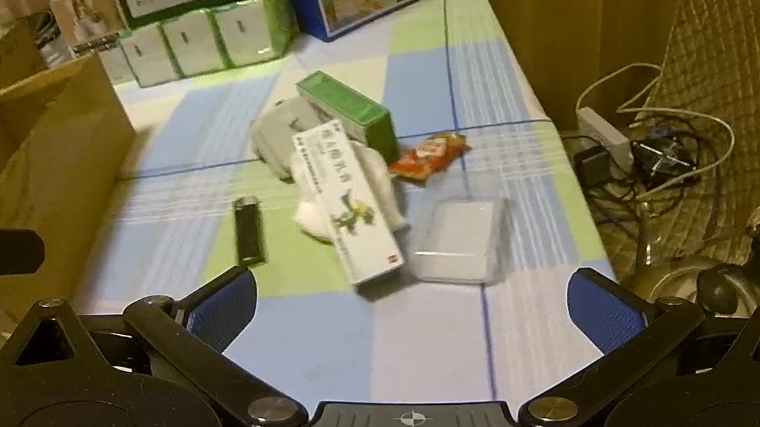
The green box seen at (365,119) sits 16 in from the camera.
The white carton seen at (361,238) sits 13 in from the camera.
